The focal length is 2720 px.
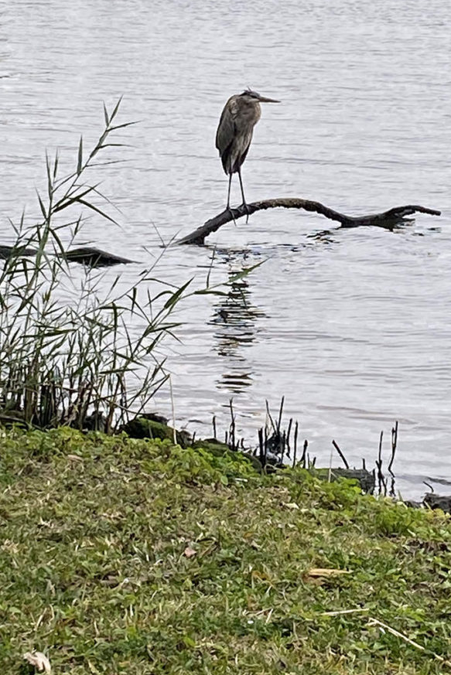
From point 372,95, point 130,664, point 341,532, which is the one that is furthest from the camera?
point 372,95

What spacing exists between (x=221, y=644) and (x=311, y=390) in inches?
423

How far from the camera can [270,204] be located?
1018 inches

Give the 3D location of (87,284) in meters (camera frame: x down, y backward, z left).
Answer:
(-0.45, -23.46, 1.19)

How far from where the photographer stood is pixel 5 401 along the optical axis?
43.3ft

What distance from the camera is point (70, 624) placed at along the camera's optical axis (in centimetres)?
836

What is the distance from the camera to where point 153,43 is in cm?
5692

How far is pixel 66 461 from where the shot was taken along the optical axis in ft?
37.8

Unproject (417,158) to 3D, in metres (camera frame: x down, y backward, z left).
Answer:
(-2.47, -37.65, -2.65)

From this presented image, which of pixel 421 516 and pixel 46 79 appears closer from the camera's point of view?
pixel 421 516

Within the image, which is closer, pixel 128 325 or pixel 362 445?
pixel 362 445

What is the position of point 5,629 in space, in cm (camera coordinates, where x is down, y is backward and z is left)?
(88, -819, 66)

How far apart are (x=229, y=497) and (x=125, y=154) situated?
2748 centimetres

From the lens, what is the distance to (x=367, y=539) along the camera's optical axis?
33.4 ft

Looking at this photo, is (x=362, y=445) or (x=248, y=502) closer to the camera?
(x=248, y=502)

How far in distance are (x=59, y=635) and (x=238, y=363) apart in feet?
40.3

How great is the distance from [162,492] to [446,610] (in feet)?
7.06

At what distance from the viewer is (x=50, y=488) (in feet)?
35.2

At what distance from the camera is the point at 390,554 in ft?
32.1

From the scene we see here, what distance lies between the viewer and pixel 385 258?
92.5 ft

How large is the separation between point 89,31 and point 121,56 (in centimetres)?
574

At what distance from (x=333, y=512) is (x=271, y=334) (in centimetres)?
1153

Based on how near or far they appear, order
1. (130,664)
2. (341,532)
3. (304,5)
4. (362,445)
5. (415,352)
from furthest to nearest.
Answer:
(304,5) > (415,352) > (362,445) > (341,532) > (130,664)
